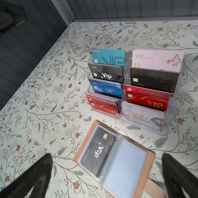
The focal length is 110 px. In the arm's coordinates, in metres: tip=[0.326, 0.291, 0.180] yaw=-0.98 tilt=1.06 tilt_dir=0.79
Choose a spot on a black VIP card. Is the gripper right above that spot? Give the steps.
Black VIP card: pixel (98, 151)
Where the gripper would land: (133, 165)
Error right in the picture ≈ -0.076 m
Error up in the picture ≈ 0.029 m
Picture right, in the arm's axes = (cos(yaw), sin(yaw)) = (cos(-0.98), sin(-0.98)) = (0.557, -0.830)
Picture up, in the arm's axes = (-sin(yaw), cos(yaw)) = (0.830, 0.557)
Move = error right × picture right + error up × picture up = -0.076 × (0.557, -0.830) + 0.029 × (0.830, 0.557) = (-0.018, 0.079) m
New position = tip + move = (0.326, 0.291) + (-0.018, 0.079) = (0.308, 0.370) m
Length of the move = √((-0.018)² + 0.079²) = 0.081 m
Lined up (within 0.02 m)? 0.081 ≥ 0.02, so no
